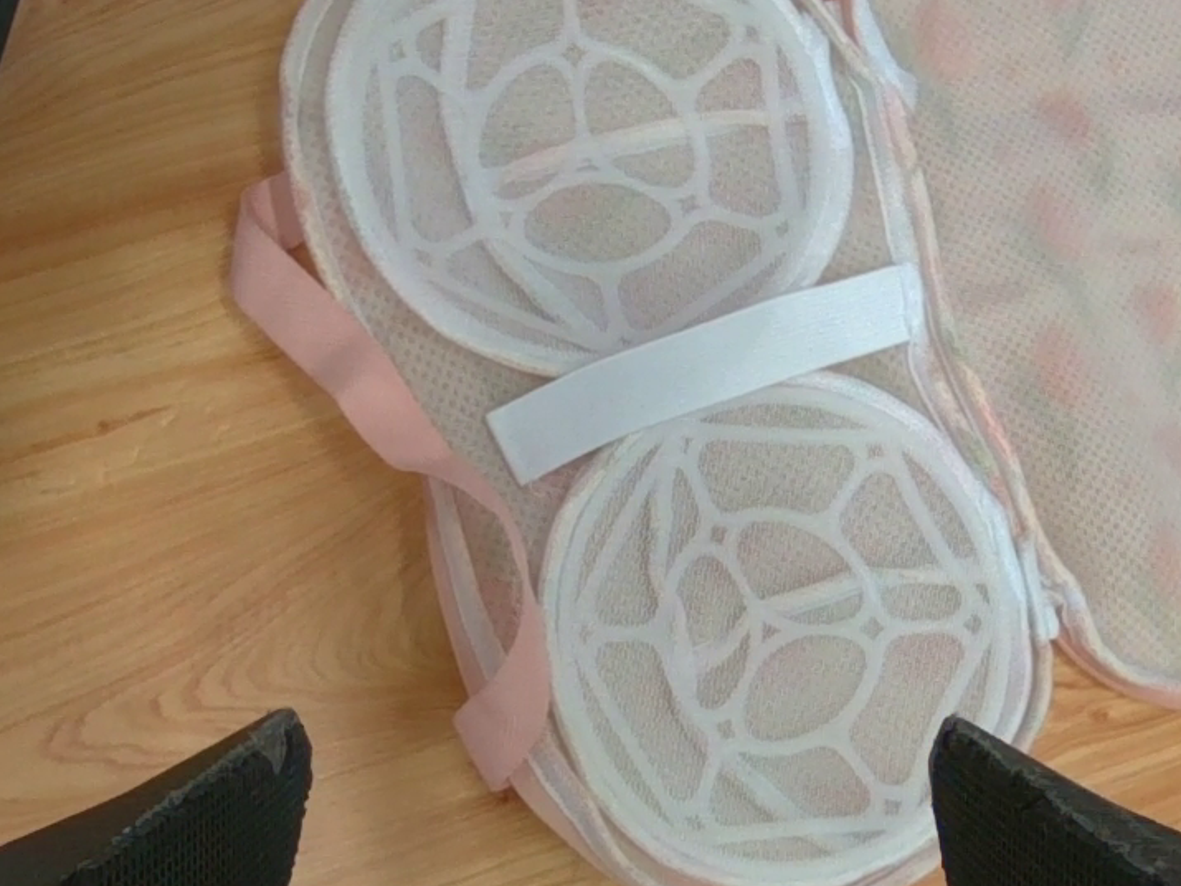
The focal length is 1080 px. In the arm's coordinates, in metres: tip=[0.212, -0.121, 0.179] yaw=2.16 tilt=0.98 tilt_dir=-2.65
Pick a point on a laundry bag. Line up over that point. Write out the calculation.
Laundry bag: pixel (882, 319)
Where the gripper would land: (553, 724)
Error right in the picture ≈ 0.100 m
Error up in the picture ≈ 0.122 m
Picture right, in the arm's axes = (cos(yaw), sin(yaw)) = (cos(2.16), sin(2.16)) = (-0.556, 0.831)
Picture up, in the arm's axes = (-sin(yaw), cos(yaw)) = (-0.831, -0.556)
Move = error right × picture right + error up × picture up = 0.100 × (-0.556, 0.831) + 0.122 × (-0.831, -0.556) = (-0.157, 0.015) m
New position = tip + move = (0.212, -0.121) + (-0.157, 0.015) = (0.055, -0.106) m
Length of the move = √((-0.157)² + 0.015²) = 0.158 m
Already lined up (within 0.02 m)? 0.158 ≥ 0.02, so no
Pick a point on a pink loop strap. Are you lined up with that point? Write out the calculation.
Pink loop strap: pixel (501, 724)
Where the gripper would land: (553, 724)
Error right in the picture ≈ -0.013 m
Error up in the picture ≈ 0.000 m
Picture right, in the arm's axes = (cos(yaw), sin(yaw)) = (cos(2.16), sin(2.16)) = (-0.556, 0.831)
Picture up, in the arm's axes = (-sin(yaw), cos(yaw)) = (-0.831, -0.556)
Move = error right × picture right + error up × picture up = -0.013 × (-0.556, 0.831) + 0.000 × (-0.831, -0.556) = (0.007, -0.011) m
New position = tip + move = (0.212, -0.121) + (0.007, -0.011) = (0.219, -0.132) m
Length of the move = √(0.007² + (-0.011)²) = 0.013 m
Lined up (within 0.02 m)? 0.013 < 0.02, so yes
